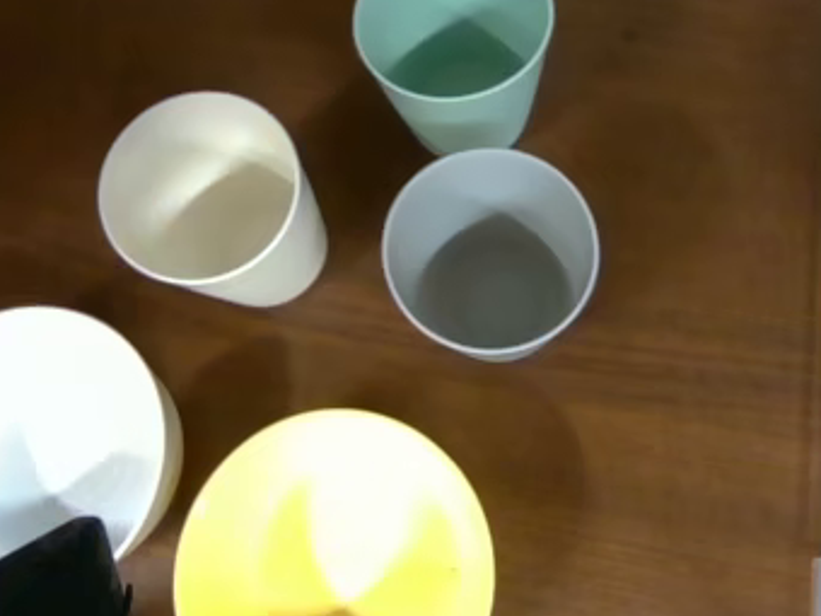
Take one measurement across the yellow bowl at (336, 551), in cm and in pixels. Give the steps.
Real size ≈ 11.8 cm
Edge pixels: (177, 561), (493, 561)
Size in pixels = 493 - 177 = 316 px
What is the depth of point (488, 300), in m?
0.36
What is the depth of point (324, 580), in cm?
33.1
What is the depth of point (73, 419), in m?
0.36
